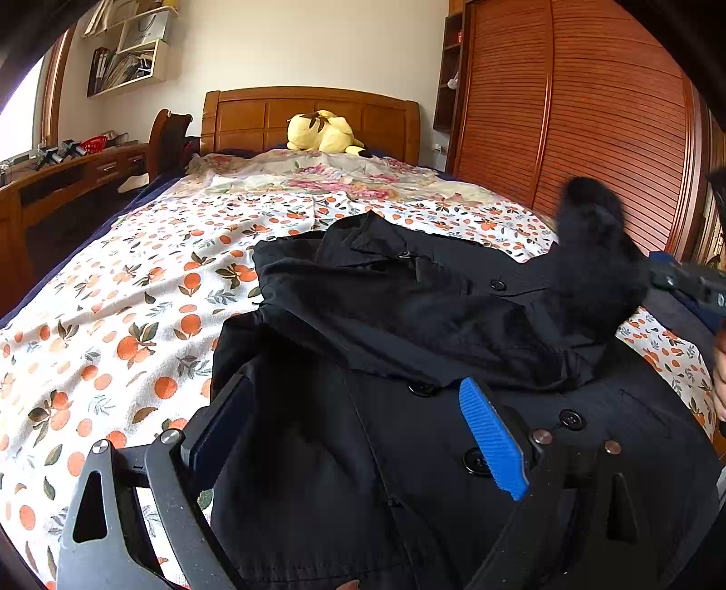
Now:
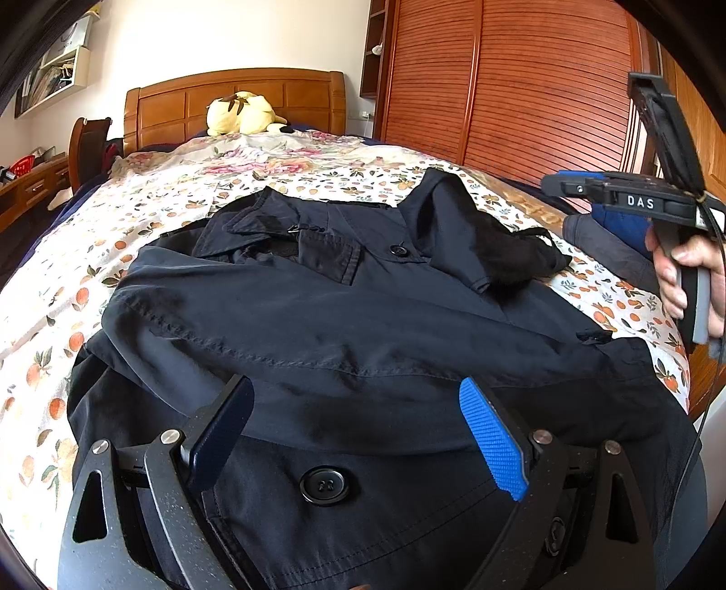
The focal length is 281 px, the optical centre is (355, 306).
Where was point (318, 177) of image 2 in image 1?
[406, 207]
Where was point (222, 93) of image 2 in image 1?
[302, 109]
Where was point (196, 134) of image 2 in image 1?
[276, 145]
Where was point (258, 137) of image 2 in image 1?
[338, 157]
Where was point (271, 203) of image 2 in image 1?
[377, 226]
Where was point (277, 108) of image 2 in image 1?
[356, 131]
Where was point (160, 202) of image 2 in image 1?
[254, 206]
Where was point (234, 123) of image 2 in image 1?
[314, 140]
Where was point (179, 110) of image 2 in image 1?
[259, 119]
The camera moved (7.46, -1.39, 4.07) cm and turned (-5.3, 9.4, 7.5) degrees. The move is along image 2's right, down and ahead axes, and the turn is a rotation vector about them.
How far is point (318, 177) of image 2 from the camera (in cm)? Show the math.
In image 1: (406, 207)
Lens distortion: too large to triangulate
Depth ~ 62.1 cm
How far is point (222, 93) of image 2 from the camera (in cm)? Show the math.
In image 1: (302, 109)
Lens distortion: too large to triangulate
Depth ~ 110.4 cm
